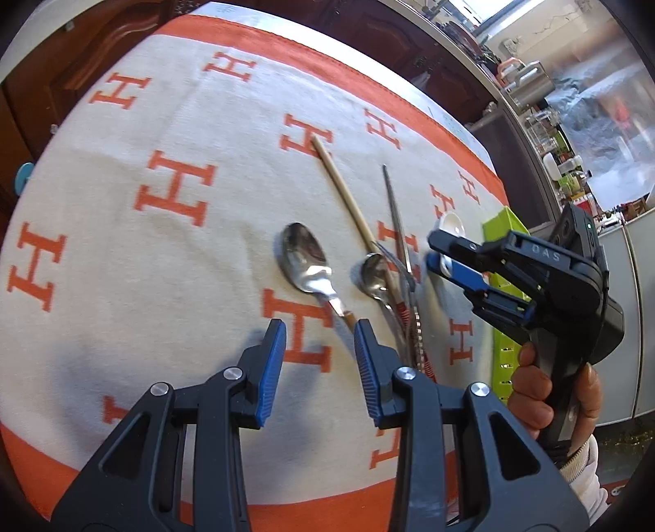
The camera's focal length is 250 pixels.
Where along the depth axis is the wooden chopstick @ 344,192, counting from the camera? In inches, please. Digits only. 7.4
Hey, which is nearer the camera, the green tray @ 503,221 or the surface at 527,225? green tray @ 503,221
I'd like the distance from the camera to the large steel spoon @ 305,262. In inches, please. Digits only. 5.9
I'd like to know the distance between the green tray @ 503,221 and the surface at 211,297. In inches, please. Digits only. 13.6
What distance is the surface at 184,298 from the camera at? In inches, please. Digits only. 4.6
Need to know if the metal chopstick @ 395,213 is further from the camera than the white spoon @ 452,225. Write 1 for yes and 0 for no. 0
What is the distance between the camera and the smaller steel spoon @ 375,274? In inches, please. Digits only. 6.6
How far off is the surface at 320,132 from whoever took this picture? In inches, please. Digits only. 7.9
